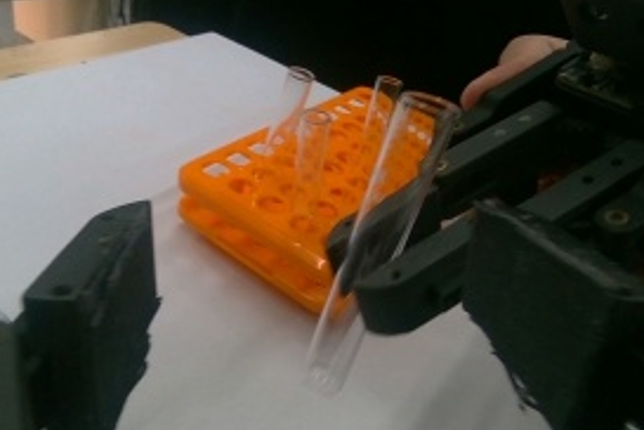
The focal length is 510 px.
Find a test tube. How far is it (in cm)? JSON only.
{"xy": [423, 116], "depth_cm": 12.9}
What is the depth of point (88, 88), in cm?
47.0
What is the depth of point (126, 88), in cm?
48.3
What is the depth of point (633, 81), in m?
0.15
